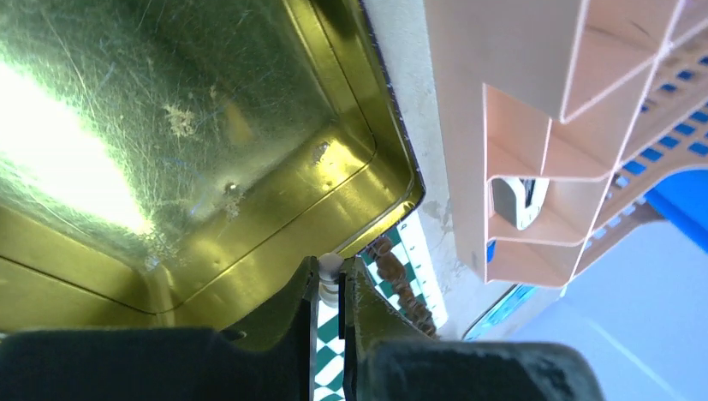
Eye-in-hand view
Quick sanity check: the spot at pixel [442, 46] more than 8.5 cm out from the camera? Yes.
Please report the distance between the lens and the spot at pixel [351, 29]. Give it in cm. 13.4 cm.
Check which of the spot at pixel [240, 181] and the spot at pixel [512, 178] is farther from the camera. The spot at pixel [512, 178].
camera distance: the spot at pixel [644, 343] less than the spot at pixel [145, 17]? No.
